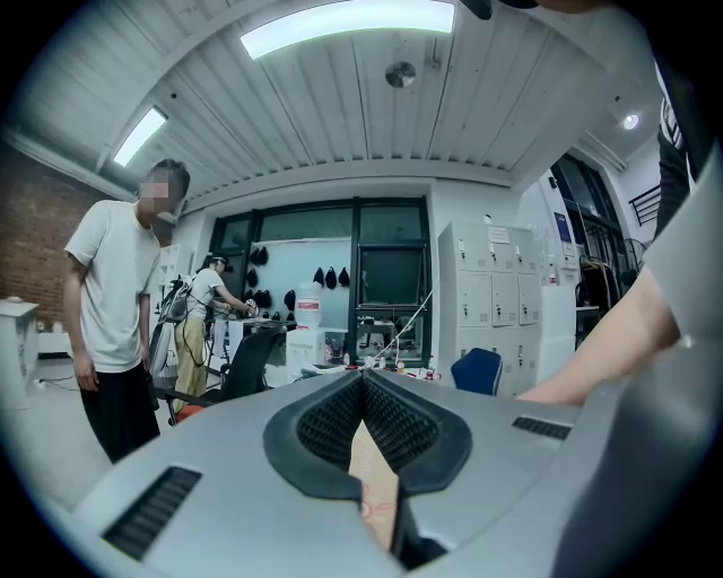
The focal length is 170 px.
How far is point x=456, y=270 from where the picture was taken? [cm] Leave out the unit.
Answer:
155.7
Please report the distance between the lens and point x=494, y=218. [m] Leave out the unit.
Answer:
2.176
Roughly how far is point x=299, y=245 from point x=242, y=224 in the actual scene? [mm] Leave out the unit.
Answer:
1629
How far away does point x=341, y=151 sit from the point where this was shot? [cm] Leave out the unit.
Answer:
209.8
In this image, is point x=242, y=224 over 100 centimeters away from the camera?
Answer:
Yes.
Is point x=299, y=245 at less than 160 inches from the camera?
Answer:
Yes.
